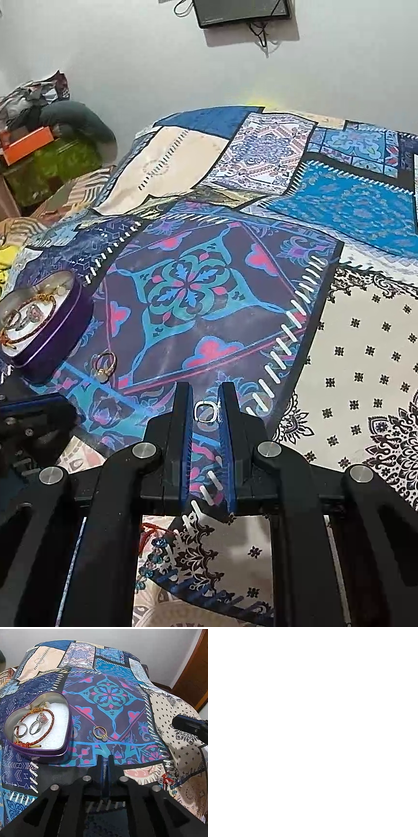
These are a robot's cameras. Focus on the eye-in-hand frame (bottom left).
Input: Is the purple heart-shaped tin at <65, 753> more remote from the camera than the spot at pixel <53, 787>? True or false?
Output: True
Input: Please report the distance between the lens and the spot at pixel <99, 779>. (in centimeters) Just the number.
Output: 7.9
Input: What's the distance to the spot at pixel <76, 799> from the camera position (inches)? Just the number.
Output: 2.1
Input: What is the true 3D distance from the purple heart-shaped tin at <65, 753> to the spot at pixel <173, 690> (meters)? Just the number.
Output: 2.325
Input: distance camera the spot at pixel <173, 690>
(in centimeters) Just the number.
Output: 166.0
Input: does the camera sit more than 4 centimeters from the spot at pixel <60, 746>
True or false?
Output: True
